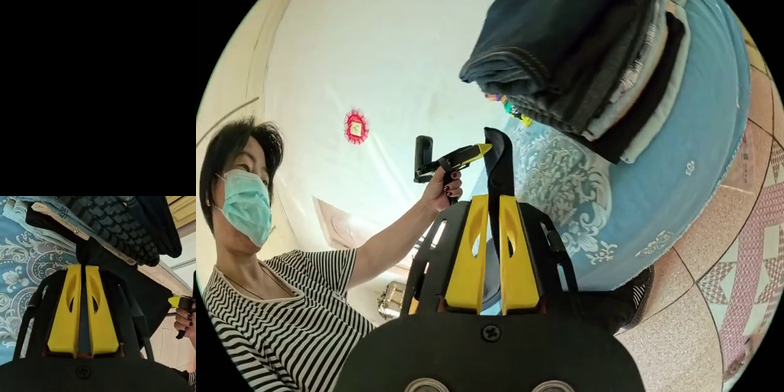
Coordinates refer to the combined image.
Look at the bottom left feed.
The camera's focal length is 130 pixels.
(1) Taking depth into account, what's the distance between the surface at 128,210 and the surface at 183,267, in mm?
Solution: around 2822 millimeters
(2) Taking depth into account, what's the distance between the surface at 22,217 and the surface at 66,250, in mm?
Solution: around 181 millimeters
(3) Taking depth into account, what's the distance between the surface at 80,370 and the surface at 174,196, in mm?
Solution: around 1866 millimeters
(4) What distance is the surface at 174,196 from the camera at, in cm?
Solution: around 117.6 centimeters
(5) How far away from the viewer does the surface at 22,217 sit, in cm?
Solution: around 30.2 centimeters
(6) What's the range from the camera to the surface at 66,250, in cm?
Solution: around 43.0 centimeters
